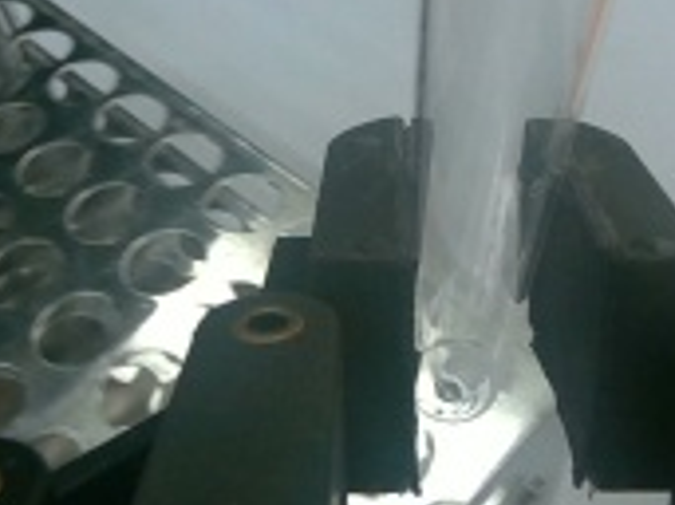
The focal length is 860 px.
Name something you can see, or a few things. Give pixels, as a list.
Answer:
- clear glass test tube [519, 65]

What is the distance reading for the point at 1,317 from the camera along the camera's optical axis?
194 mm

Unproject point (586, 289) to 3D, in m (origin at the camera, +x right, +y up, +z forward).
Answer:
(0.024, -0.004, 0.081)

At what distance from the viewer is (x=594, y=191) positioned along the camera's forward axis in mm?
86

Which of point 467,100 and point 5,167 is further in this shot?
point 5,167

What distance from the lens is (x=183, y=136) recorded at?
22.4 cm

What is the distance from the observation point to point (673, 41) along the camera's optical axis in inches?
13.19

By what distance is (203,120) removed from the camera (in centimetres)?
22.7

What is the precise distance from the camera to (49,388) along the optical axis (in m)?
0.181

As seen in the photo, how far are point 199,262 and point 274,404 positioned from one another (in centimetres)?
13.4

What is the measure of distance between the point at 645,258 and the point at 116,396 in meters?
0.128

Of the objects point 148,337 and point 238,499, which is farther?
point 148,337

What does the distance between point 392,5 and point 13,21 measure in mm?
165

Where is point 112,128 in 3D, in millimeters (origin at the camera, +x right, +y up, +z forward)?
(-58, 33, 229)

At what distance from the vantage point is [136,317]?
7.47 inches

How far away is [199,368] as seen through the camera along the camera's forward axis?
7.0cm

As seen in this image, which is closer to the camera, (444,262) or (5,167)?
(444,262)

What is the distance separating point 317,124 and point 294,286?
0.801 feet
